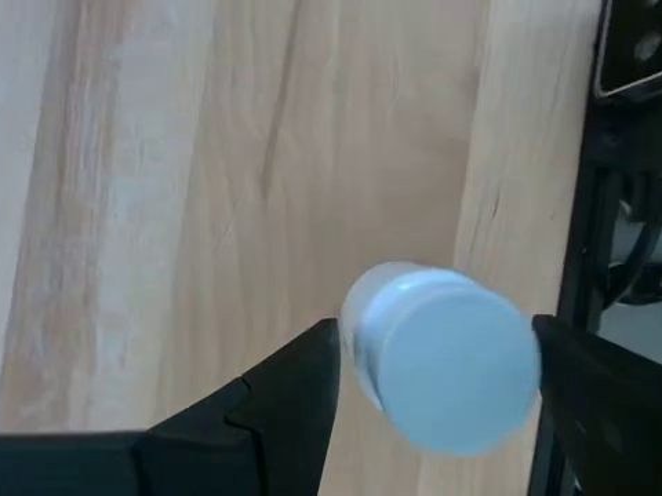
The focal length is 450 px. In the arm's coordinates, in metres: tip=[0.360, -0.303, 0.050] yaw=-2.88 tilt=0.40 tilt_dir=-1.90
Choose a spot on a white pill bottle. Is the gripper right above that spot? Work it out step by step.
White pill bottle: pixel (439, 360)
Spot straight below the gripper: (432, 330)
Gap right in the picture ≈ -0.005 m
Gap up in the picture ≈ -0.003 m
Picture right, in the arm's axes = (cos(yaw), sin(yaw)) = (cos(-2.88), sin(-2.88)) = (-0.966, -0.259)
Picture up, in the arm's axes = (-sin(yaw), cos(yaw)) = (0.259, -0.966)
Move = gap right * picture right + gap up * picture up = -0.005 * (-0.966, -0.259) + (-0.003) * (0.259, -0.966) = (0.004, 0.004) m
Target = tip + move = (0.360, -0.303) + (0.004, 0.004) = (0.364, -0.299) m
Distance to move = sqrt(0.004^2 + 0.004^2) = 0.006 m
Lined up (within 0.02 m)? 0.006 < 0.02, so yes
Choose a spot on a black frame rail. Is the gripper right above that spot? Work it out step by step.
Black frame rail: pixel (637, 207)
Spot straight below the gripper: (432, 330)
Gap right in the picture ≈ 0.088 m
Gap up in the picture ≈ 0.033 m
Picture right, in the arm's axes = (cos(yaw), sin(yaw)) = (cos(-2.88), sin(-2.88)) = (-0.966, -0.259)
Picture up, in the arm's axes = (-sin(yaw), cos(yaw)) = (0.259, -0.966)
Move = gap right * picture right + gap up * picture up = 0.088 * (-0.966, -0.259) + 0.033 * (0.259, -0.966) = (-0.076, -0.055) m
Target = tip + move = (0.360, -0.303) + (-0.076, -0.055) = (0.284, -0.358) m
Distance to move = sqrt((-0.076)^2 + (-0.055)^2) = 0.094 m
Lined up (within 0.02 m)? 0.094 >= 0.02, so no
